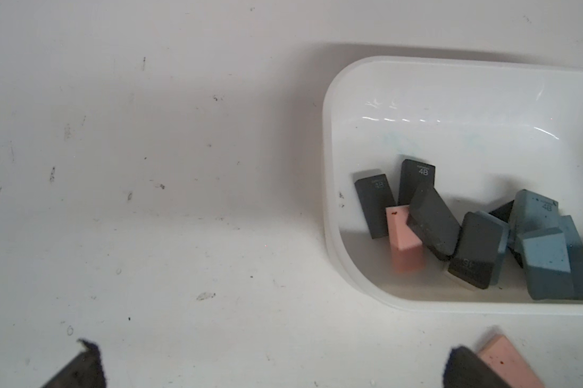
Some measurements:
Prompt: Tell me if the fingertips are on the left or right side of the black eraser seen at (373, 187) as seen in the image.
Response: left

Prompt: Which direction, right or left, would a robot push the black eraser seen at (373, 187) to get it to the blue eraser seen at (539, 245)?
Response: right

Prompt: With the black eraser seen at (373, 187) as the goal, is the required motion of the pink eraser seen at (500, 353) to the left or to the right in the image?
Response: left

